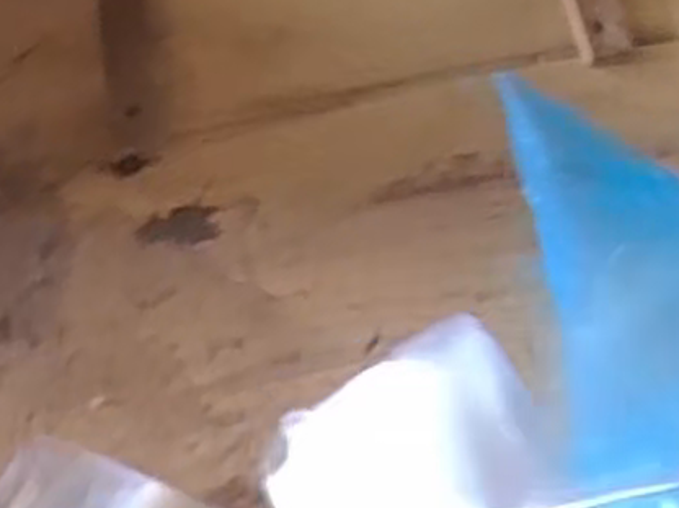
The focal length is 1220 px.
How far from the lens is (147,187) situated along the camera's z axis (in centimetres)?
59.5

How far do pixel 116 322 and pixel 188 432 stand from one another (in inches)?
2.51

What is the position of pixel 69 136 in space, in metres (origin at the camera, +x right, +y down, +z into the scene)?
(-0.131, -0.058, 0.605)

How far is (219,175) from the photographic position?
1.956 ft

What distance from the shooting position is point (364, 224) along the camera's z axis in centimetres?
58.1

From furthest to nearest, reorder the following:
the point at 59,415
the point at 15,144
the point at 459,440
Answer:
the point at 15,144 > the point at 59,415 > the point at 459,440

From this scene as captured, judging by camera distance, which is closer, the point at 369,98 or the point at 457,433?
the point at 457,433

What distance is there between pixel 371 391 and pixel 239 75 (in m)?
0.31

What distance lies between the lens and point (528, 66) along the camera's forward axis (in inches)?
24.01

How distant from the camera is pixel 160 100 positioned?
0.61m

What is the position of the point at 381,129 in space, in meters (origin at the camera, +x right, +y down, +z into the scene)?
(0.021, -0.062, 0.604)

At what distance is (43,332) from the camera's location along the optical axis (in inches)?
22.26

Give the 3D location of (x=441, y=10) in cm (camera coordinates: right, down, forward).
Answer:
(5.3, -12.7, 62.9)

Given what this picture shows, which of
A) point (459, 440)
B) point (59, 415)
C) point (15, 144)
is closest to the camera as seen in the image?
point (459, 440)

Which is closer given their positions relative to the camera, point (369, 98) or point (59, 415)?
point (59, 415)

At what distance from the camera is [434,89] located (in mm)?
612

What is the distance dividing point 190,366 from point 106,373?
0.04 meters

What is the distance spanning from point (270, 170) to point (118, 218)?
0.07 meters

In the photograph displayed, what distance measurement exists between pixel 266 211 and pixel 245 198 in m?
0.01

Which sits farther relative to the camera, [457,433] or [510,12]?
[510,12]

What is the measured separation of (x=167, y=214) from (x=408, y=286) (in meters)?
0.12

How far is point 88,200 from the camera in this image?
593mm

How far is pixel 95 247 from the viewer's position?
22.94 inches
